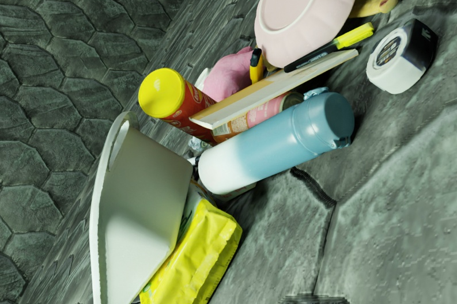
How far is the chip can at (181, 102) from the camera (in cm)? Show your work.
Edge pixels: (137, 96), (211, 131)
Actual size parallel to the image plane ≈ 12.6 cm
Size in pixels = sqrt((211 - 137)^2 + (131 - 96)^2) = 82 px
Focal length ≈ 530 px
Depth = focal length * actual size / size in pixels = 530 * 12.6 / 82 = 81.4 cm
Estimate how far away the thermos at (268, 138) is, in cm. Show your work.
Edge pixels: (198, 174), (353, 110)
Actual size parallel to the image plane ≈ 19.6 cm
Size in pixels = sqrt((353 - 198)^2 + (174 - 110)^2) = 168 px
Depth = focal length * actual size / size in pixels = 530 * 19.6 / 168 = 61.8 cm
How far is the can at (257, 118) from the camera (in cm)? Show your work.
Edge pixels: (213, 137), (301, 93)
Actual size parallel to the image plane ≈ 13.1 cm
Size in pixels = sqrt((301 - 213)^2 + (137 - 93)^2) = 98 px
Depth = focal length * actual size / size in pixels = 530 * 13.1 / 98 = 70.8 cm
